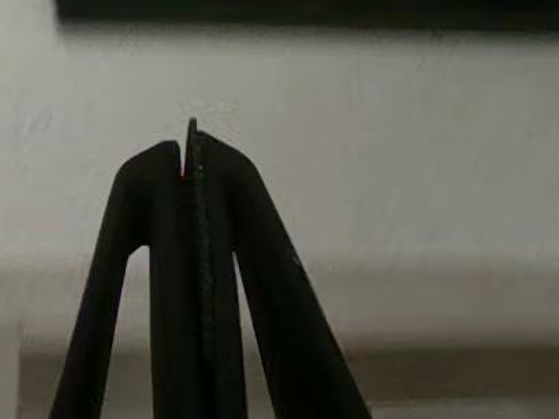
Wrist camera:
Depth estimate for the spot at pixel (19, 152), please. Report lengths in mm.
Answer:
roughly 354 millimeters
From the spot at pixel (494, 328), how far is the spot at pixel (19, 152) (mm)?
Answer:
roughly 230 millimeters
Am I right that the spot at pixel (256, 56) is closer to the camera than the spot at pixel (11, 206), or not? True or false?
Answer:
false
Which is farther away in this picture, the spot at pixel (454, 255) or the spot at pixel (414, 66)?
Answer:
the spot at pixel (414, 66)
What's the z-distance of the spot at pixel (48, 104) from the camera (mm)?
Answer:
roughly 378 millimeters
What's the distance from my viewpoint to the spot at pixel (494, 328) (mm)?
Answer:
roughly 429 millimeters
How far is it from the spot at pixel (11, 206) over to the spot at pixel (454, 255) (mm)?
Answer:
roughly 185 millimeters
